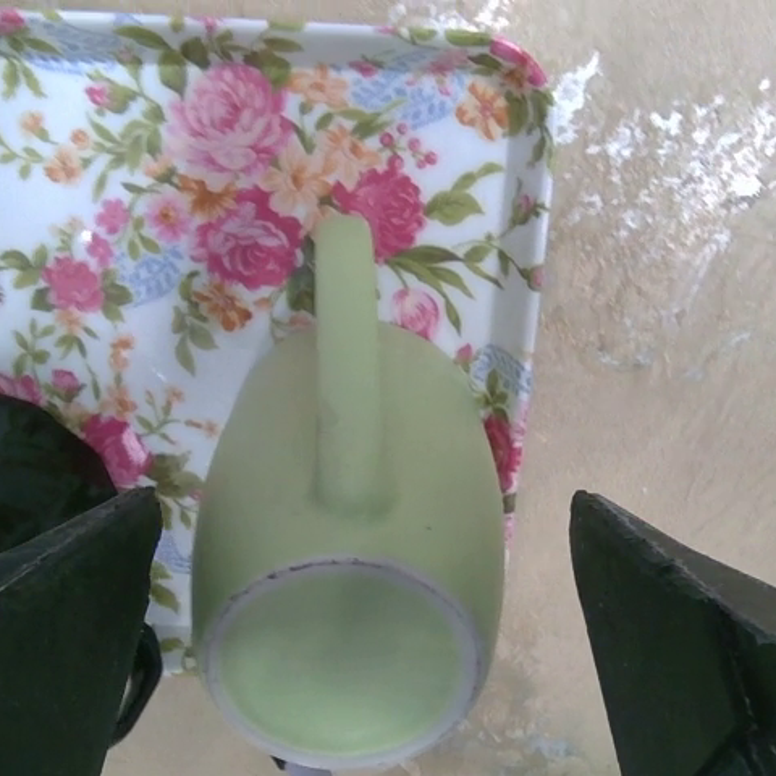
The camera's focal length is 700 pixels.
The floral tray located at (70, 170) stays put while the green mug located at (350, 537) is moved to it. Is that move closer to the camera or farther from the camera? farther
If the robot picked up the floral tray located at (70, 170), which way would it have to carry it in the image to reach the green mug located at (350, 537), down or up? down
Tell me which way the floral tray located at (70, 170) should move sideways to be centred in the frame. right
To bring the floral tray located at (70, 170) to the green mug located at (350, 537), is the motion to the right or to the left in the image? right
